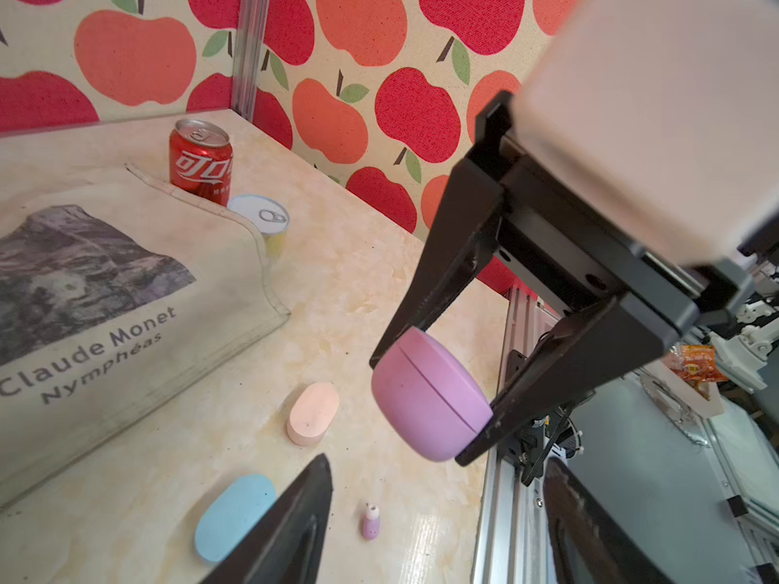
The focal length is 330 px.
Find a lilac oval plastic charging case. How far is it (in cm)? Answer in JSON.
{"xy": [432, 402], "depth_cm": 9.8}
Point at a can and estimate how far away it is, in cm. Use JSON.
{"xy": [201, 149], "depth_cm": 38.5}
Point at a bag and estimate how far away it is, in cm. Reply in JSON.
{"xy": [123, 293], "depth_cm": 27.1}
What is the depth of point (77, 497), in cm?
23.8
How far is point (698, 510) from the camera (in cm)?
56.5
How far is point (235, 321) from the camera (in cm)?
36.9
